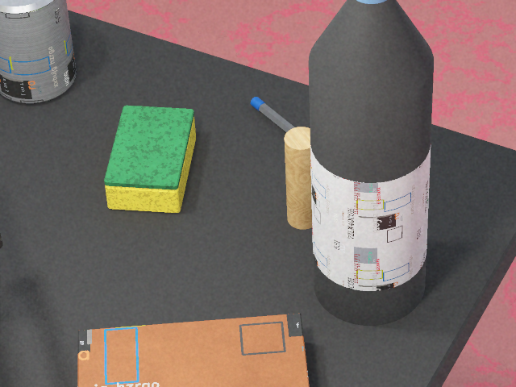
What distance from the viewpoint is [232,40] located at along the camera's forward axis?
276.1 centimetres

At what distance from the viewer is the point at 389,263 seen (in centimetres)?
136.8

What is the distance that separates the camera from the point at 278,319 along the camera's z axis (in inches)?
54.27

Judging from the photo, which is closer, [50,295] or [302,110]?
[50,295]

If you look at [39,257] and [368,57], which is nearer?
[368,57]

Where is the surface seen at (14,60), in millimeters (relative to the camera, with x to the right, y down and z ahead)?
(-210, -114, 1574)

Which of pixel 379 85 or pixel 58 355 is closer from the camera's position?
pixel 379 85

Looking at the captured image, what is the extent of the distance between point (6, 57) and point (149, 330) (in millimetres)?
325

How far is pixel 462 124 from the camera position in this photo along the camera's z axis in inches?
102.76

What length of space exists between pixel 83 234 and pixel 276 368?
238mm

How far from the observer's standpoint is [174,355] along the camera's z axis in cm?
135.7

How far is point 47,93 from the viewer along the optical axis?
160.3cm

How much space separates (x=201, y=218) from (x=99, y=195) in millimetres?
91

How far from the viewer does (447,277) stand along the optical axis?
4.750 ft

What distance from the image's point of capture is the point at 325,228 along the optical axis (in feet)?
4.471

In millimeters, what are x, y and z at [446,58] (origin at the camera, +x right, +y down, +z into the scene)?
(279, -200, 2714)

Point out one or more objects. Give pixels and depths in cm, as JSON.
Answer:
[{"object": "cylinder", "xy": [298, 177], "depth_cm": 145.0}]

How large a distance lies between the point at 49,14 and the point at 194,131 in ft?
0.518
